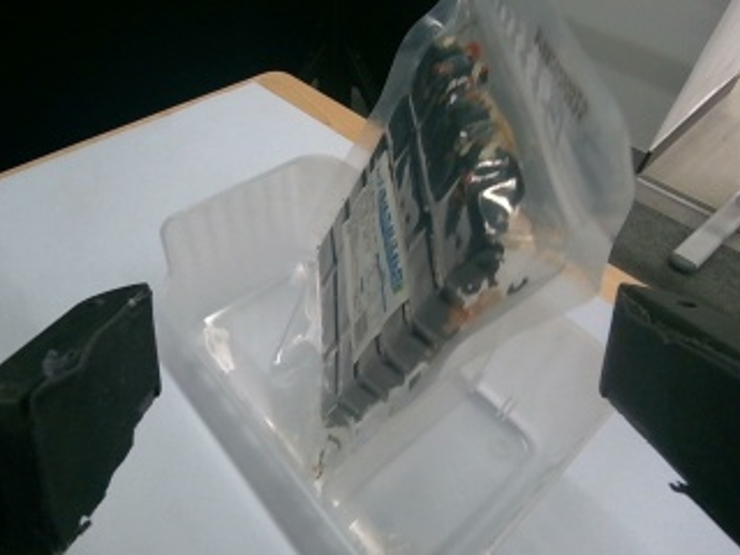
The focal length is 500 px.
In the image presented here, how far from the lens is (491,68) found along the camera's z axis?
20.2 centimetres

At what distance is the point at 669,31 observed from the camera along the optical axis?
1381 millimetres

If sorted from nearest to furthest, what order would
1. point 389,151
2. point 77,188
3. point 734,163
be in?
1. point 389,151
2. point 77,188
3. point 734,163

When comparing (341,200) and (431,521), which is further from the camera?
(341,200)

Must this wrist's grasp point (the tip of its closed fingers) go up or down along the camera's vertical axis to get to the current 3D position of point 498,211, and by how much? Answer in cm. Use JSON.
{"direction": "up", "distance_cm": 2.8}

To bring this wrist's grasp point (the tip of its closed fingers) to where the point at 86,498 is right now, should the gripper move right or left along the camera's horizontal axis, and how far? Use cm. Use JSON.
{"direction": "left", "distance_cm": 4.0}

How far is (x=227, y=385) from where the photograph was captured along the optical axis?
1.043 ft

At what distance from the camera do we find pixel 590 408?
0.826 ft

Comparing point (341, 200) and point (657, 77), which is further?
point (657, 77)

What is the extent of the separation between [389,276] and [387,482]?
0.13 meters

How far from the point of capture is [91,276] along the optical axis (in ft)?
1.21

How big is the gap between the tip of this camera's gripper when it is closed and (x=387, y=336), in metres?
0.10

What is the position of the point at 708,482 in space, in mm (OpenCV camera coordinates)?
(47, 29, 73)

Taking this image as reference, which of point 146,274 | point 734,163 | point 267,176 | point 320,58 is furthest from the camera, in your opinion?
point 734,163

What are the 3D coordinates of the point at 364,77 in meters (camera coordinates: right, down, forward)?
(-0.019, -0.605, 1.519)

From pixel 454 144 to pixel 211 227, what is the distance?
17.5cm

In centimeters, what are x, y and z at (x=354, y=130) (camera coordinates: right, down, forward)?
(-1.7, -15.8, 54.0)

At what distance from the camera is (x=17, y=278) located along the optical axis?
361 millimetres

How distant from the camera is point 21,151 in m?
0.91

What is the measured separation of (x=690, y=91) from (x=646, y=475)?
62.47 inches

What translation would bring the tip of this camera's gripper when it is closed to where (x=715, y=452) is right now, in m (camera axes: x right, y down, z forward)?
(0.046, 0.017, -0.041)

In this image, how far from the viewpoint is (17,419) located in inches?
2.19

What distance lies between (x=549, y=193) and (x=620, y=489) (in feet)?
0.71

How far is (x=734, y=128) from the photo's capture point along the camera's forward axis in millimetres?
1861

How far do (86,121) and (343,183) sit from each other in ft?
2.90

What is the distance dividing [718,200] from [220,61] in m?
1.49

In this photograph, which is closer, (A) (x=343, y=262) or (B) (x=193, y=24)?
(A) (x=343, y=262)
